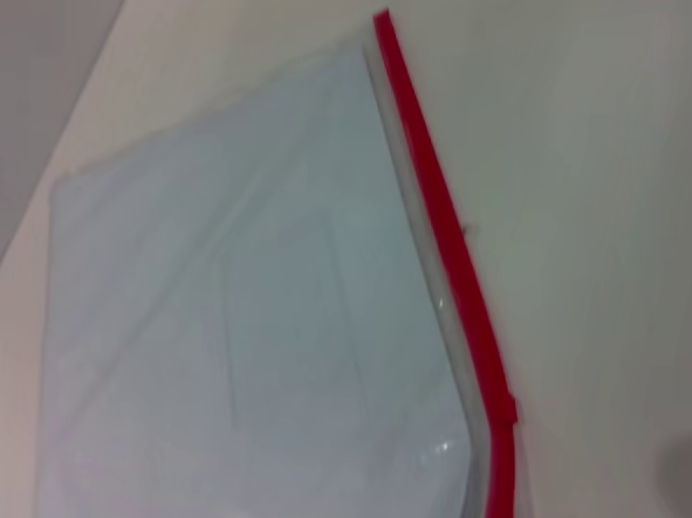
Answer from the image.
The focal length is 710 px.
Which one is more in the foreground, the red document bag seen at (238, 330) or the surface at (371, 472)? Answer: the surface at (371, 472)
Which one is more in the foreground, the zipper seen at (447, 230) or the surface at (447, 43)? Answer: the zipper seen at (447, 230)
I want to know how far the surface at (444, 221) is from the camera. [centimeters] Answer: 32.5cm
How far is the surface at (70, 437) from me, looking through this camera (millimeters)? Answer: 365mm
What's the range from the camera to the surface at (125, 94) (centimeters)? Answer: 49.9cm
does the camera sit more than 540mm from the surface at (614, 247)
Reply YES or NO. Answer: NO
